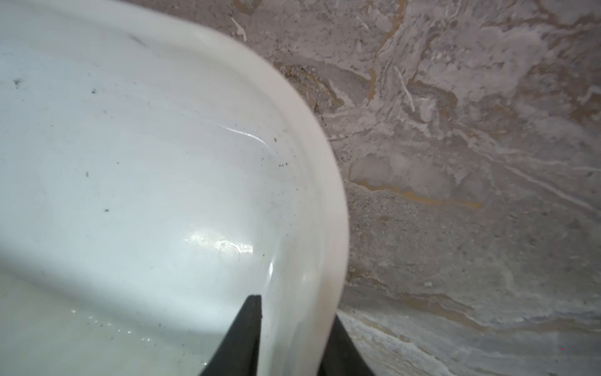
### Could you estimate how far the spot at pixel (393, 362) is from the camera?
About 12.1 cm from the camera.

### What is the depth value of the spot at pixel (117, 189)?
That's 11.6 cm.

### From this vantage point, how far off is the spot at pixel (299, 39)?
Maybe 10.5 cm.

### Tell me how far into the scene the spot at pixel (520, 295) sits, measured from the camera.
The spot at pixel (520, 295) sits about 10.7 cm away.

### Checking: how far is the spot at pixel (126, 147) from my camera right now?
Roughly 11.2 cm.

### Give me the range from the camera to the spot at pixel (197, 303).
I'd say 12.5 cm.

### Give me the range from the camera to the spot at pixel (161, 282).
Close to 12.4 cm.

